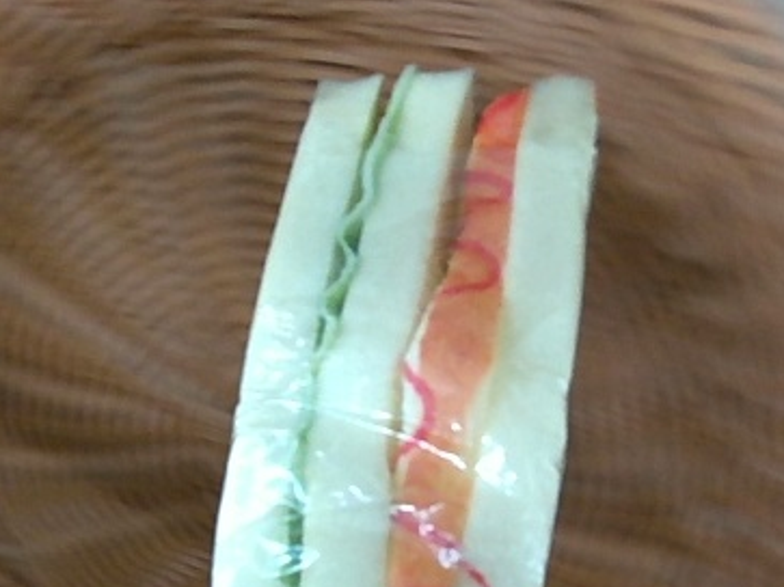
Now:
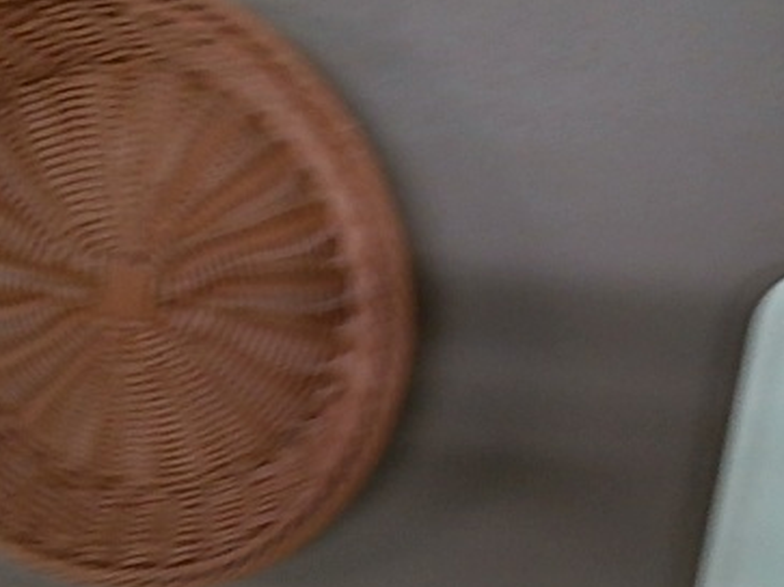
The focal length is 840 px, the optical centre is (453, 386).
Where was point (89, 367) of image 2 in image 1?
[183, 511]
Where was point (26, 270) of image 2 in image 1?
[129, 328]
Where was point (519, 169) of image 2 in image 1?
out of view
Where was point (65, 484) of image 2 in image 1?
out of view
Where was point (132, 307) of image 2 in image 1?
hidden
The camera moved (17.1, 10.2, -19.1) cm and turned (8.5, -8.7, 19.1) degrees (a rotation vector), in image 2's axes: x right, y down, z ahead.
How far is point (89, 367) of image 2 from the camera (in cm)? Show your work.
Match in image 1: (183, 511)
Lens distortion: small
With the camera's turn undone = (183, 511) rotated by (-8.5, 8.7, -19.1) degrees = (384, 696)
Disparity in y = 696 - 367 = 329 px
Pixels from centre = 696 - 386 = 310 px
Depth = (focal length * move down - pixels from centre * move ahead) / disparity = (840 * 10.2 - 310 * (-19.1)) / 329 = (8568 - (-5921)) / 329 = 14489 / 329 = 44.0 cm
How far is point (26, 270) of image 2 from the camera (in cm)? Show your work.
Match in image 1: (129, 328)
Lens distortion: small
With the camera's turn undone = (129, 328) rotated by (-8.5, 8.7, -19.1) degrees = (283, 535)
Disparity in y = 535 - 270 = 265 px
Pixels from centre = 535 - 386 = 149 px
Depth = (focal length * move down - pixels from centre * move ahead) / disparity = (840 * 10.2 - 149 * (-19.1)) / 265 = (8568 - (-2845.9)) / 265 = 11413.9 / 265 = 43.1 cm
